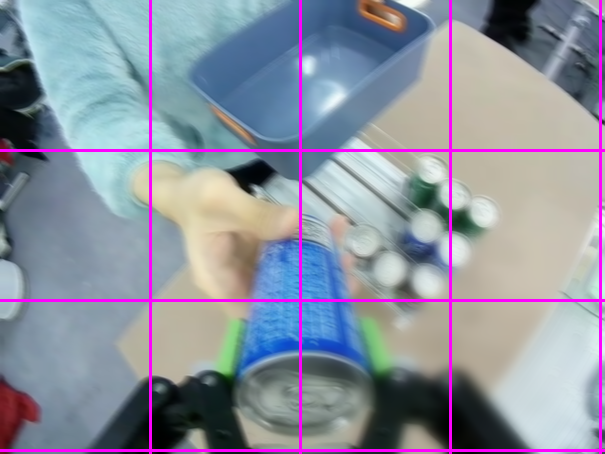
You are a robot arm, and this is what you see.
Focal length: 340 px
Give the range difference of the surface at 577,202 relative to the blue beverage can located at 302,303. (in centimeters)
The surface at 577,202 sits 45.6 cm further back.
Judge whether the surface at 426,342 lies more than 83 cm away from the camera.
no
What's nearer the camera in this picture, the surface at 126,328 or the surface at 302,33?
Going with the surface at 302,33.
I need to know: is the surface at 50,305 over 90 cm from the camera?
yes
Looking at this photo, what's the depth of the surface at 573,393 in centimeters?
It's 56.8 cm away.
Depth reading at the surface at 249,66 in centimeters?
43.9 cm.
